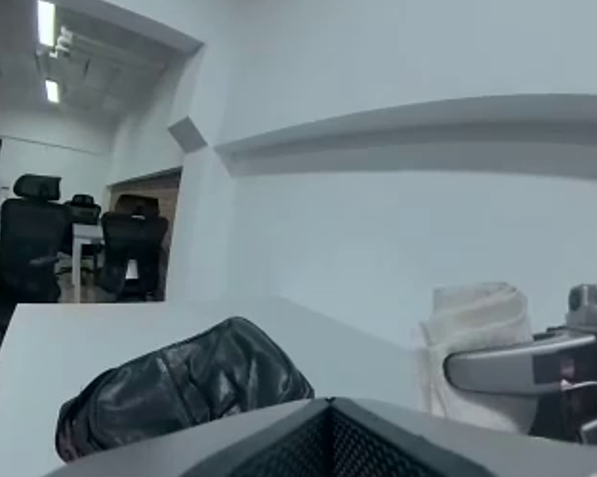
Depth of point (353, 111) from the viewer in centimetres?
90.8 centimetres.
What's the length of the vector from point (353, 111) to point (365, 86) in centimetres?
9.5 centimetres.
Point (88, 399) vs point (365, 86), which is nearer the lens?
Point (88, 399).
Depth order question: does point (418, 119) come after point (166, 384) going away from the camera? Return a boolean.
True
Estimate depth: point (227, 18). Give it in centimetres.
165.7 centimetres.
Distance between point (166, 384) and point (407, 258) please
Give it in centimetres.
76.1 centimetres.
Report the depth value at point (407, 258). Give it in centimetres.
88.8 centimetres.
